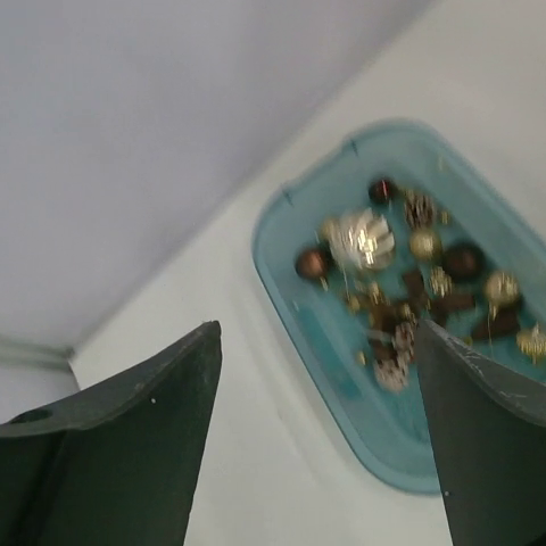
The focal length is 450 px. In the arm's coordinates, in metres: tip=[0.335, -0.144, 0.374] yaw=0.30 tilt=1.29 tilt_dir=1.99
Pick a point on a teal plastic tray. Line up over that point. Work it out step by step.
Teal plastic tray: pixel (382, 425)
Going straight down, the gripper lands at: (457, 412)
Error right in the image ~ -0.078 m
Error up in the image ~ -0.011 m
Image right, in the arm's axes = (cos(yaw), sin(yaw)) = (cos(0.30), sin(0.30)) = (0.955, 0.296)
Image up, in the arm's axes = (-sin(yaw), cos(yaw)) = (-0.296, 0.955)
Move = error right * image right + error up * image up = -0.078 * (0.955, 0.296) + (-0.011) * (-0.296, 0.955) = (-0.071, -0.034) m
Target = tip + move = (0.335, -0.144) + (-0.071, -0.034) = (0.264, -0.178) m
Distance to move = sqrt((-0.071)**2 + (-0.034)**2) = 0.079 m
Already lined up (within 0.02 m)? 0.079 >= 0.02, so no
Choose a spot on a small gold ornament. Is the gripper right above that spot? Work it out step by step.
Small gold ornament: pixel (502, 289)
Going straight down, the gripper lands at: (457, 412)
Error right in the image ~ 0.063 m
Error up in the image ~ 0.115 m
Image right, in the arm's axes = (cos(yaw), sin(yaw)) = (cos(0.30), sin(0.30)) = (0.955, 0.296)
Image up, in the arm's axes = (-sin(yaw), cos(yaw)) = (-0.296, 0.955)
Move = error right * image right + error up * image up = 0.063 * (0.955, 0.296) + 0.115 * (-0.296, 0.955) = (0.026, 0.128) m
Target = tip + move = (0.335, -0.144) + (0.026, 0.128) = (0.361, -0.016) m
Distance to move = sqrt(0.026**2 + 0.128**2) = 0.131 m
Lined up (within 0.02 m)? 0.131 >= 0.02, so no
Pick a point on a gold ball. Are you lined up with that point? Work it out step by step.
Gold ball: pixel (425, 245)
Going straight down, the gripper lands at: (457, 412)
Error right in the image ~ -0.009 m
Error up in the image ~ 0.178 m
Image right, in the arm's axes = (cos(yaw), sin(yaw)) = (cos(0.30), sin(0.30)) = (0.955, 0.296)
Image up, in the arm's axes = (-sin(yaw), cos(yaw)) = (-0.296, 0.955)
Move = error right * image right + error up * image up = -0.009 * (0.955, 0.296) + 0.178 * (-0.296, 0.955) = (-0.061, 0.167) m
Target = tip + move = (0.335, -0.144) + (-0.061, 0.167) = (0.274, 0.023) m
Distance to move = sqrt((-0.061)**2 + 0.167**2) = 0.178 m
Lined up (within 0.02 m)? 0.178 >= 0.02, so no
